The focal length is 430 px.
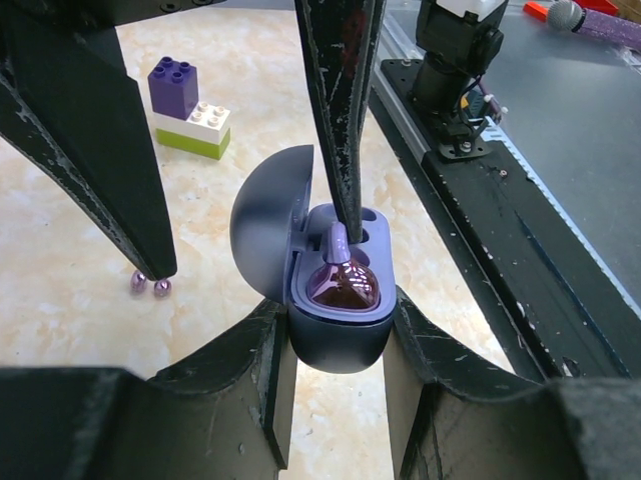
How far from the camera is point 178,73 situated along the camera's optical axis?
38.2cm

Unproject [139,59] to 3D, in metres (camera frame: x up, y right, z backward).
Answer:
(0.214, -0.213, -0.517)

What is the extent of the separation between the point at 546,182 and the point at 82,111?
1.686 ft

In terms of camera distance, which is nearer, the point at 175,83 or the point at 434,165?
the point at 175,83

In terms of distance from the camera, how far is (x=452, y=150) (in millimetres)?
498

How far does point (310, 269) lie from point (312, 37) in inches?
2.16

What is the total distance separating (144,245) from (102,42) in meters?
0.057

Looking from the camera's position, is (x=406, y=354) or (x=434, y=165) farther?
(x=434, y=165)

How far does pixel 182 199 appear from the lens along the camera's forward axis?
1.316 feet

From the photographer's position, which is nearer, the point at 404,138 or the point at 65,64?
the point at 65,64

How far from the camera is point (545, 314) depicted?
0.388m

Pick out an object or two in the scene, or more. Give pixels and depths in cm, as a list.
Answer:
- dark blue charging case (338, 350): 10.5 cm

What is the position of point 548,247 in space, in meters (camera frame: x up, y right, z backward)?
(-0.008, 0.235, -0.435)

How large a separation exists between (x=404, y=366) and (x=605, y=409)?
6.9 centimetres

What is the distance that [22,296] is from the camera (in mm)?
322

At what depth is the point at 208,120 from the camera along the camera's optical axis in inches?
16.15

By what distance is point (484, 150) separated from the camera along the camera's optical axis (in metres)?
0.509

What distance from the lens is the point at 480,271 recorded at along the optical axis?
0.425 meters
